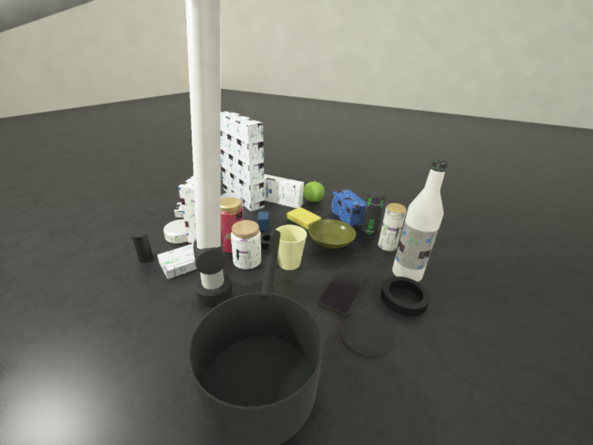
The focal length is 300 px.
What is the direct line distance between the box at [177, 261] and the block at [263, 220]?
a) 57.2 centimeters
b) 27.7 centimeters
b
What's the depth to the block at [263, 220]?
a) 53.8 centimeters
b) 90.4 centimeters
b
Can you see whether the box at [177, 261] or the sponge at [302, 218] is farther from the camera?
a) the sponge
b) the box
a
